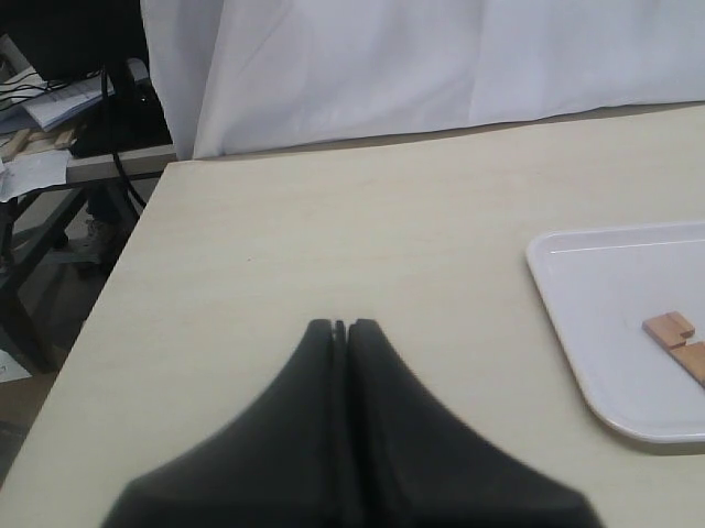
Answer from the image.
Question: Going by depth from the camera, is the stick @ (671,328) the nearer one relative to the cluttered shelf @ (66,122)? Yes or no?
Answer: yes

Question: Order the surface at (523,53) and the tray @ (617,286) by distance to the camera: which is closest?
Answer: The tray @ (617,286) sits closer.

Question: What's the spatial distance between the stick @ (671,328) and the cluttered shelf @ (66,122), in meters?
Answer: Close to 0.859 m.

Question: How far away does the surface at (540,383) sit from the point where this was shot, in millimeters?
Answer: Maybe 330 mm.

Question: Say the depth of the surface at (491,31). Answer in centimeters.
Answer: 58.9 cm.

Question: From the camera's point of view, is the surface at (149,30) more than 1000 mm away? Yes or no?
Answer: no

